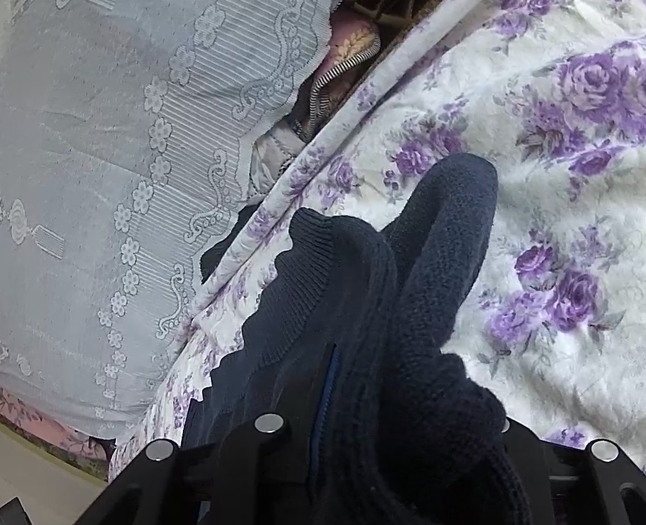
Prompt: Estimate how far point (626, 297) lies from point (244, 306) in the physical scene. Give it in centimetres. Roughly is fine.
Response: 29 cm

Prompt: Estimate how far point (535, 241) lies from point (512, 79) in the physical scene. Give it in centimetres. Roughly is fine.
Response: 8 cm

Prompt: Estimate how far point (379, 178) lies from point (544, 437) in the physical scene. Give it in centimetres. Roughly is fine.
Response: 16 cm

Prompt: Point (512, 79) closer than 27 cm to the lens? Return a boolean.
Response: true

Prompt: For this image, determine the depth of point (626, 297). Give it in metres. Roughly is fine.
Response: 0.07 m

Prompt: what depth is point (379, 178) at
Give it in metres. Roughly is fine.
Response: 0.20 m

